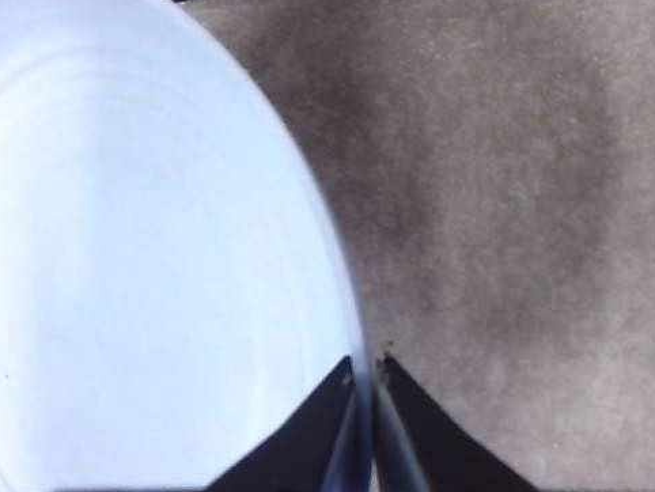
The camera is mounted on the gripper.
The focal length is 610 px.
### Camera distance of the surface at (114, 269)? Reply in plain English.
The distance from the camera to the surface at (114, 269) is 18.9 cm.

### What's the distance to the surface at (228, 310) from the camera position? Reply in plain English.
From the lens, the surface at (228, 310) is about 17.1 cm away.

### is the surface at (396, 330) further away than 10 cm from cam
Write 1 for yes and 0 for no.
1

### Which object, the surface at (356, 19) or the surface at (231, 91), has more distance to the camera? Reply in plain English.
Between the surface at (231, 91) and the surface at (356, 19), the one that lies farther from the camera is the surface at (356, 19).

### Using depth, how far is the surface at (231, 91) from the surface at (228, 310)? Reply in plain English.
Going straight from the surface at (231, 91) to the surface at (228, 310) covers 5.9 cm.

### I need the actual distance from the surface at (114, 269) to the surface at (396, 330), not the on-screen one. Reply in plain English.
The surface at (396, 330) lies at a distance from the surface at (114, 269) of about 10.1 cm.

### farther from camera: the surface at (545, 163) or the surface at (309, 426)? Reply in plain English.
Measured from the camera, the farther of the surface at (545, 163) and the surface at (309, 426) is the surface at (545, 163).

